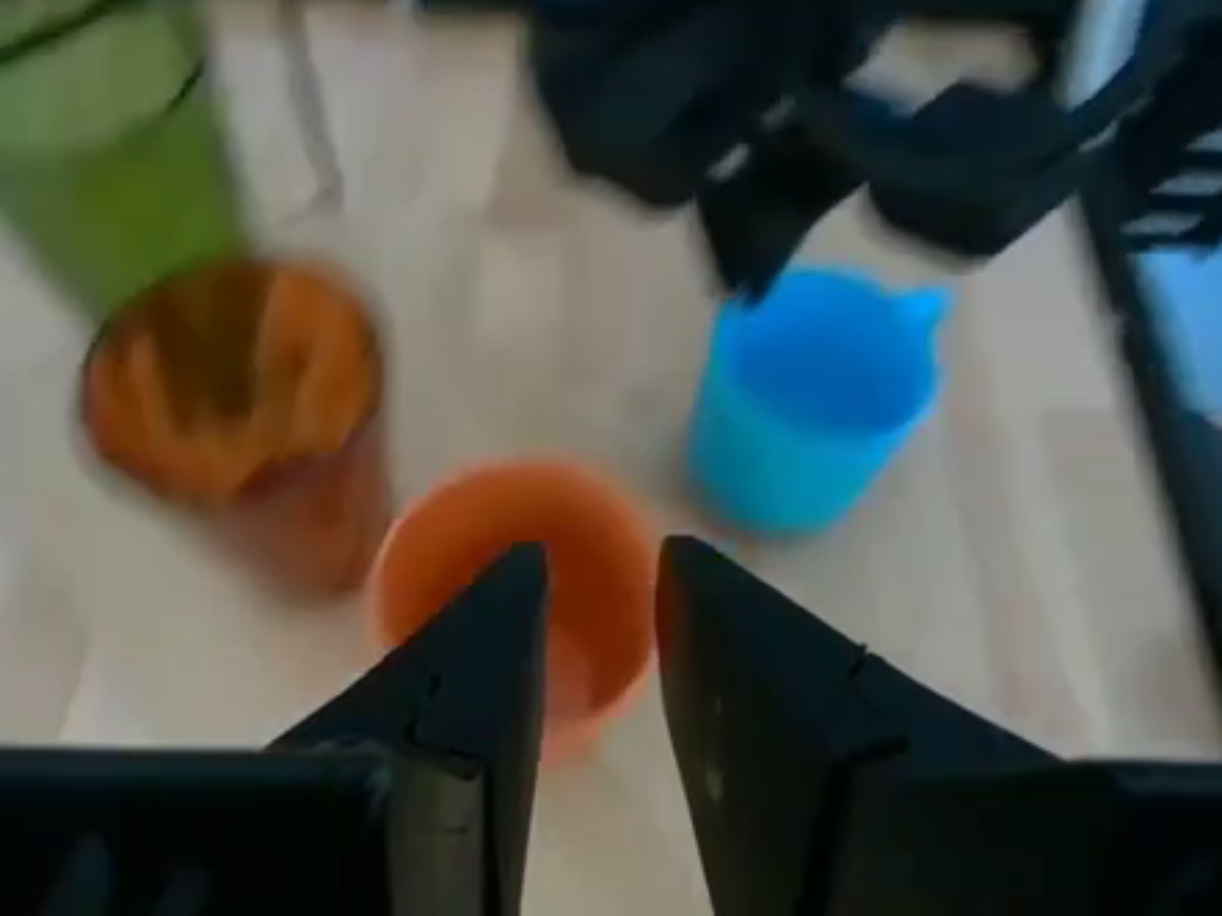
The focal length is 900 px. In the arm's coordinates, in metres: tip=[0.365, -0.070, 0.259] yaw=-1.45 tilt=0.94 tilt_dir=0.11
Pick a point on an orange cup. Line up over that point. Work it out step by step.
Orange cup: at (511, 503)
Where the gripper would land: (547, 878)
Offset right in the image ≈ -0.013 m
Offset up in the image ≈ 0.086 m
Image right, in the arm's axes = (cos(yaw), sin(yaw)) = (cos(-1.45), sin(-1.45)) = (0.121, -0.993)
Image up, in the arm's axes = (-sin(yaw), cos(yaw)) = (0.993, 0.121)
Move = offset right × image right + offset up × image up = -0.013 × (0.121, -0.993) + 0.086 × (0.993, 0.121) = (0.084, 0.023) m
Goal = tip + move = (0.365, -0.070) + (0.084, 0.023) = (0.449, -0.047) m
Distance to move = √(0.084² + 0.023²) = 0.087 m
Lined up already (within 0.02 m)? 0.087 ≥ 0.02, so no
